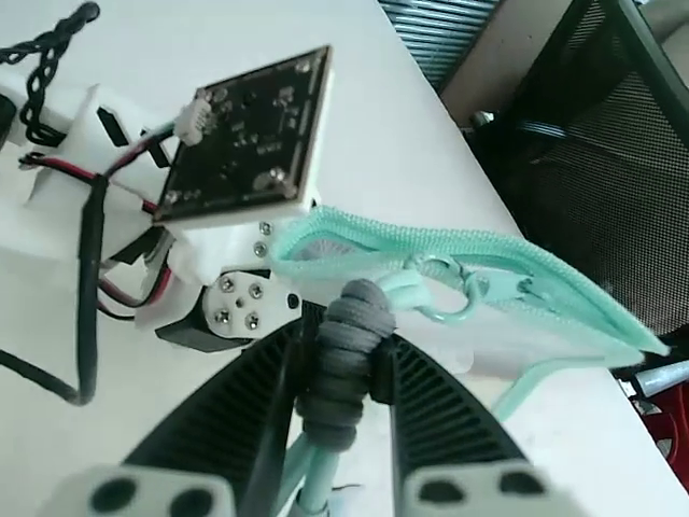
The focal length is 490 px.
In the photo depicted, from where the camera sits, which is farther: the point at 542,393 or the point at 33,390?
the point at 542,393

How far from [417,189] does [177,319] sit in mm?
348

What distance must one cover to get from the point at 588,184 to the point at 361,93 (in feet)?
0.982

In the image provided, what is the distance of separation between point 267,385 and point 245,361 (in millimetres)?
11

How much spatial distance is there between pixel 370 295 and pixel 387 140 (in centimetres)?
39.5

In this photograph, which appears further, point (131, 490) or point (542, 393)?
point (542, 393)

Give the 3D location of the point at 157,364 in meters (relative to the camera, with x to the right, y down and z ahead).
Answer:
(-0.109, 0.068, 0.295)

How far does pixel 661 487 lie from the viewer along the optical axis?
48.9cm

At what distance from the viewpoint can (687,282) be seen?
0.525m

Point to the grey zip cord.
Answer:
(345, 345)

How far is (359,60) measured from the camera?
0.539 meters

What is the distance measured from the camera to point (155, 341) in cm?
30.1

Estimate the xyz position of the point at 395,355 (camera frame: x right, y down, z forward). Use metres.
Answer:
(0.014, 0.026, 0.120)

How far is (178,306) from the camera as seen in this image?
19.0 cm

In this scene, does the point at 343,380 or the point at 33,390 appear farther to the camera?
the point at 33,390

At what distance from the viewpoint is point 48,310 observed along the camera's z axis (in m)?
0.278

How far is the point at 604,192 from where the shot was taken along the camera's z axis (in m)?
0.577

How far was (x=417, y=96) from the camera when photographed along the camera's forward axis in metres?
0.569
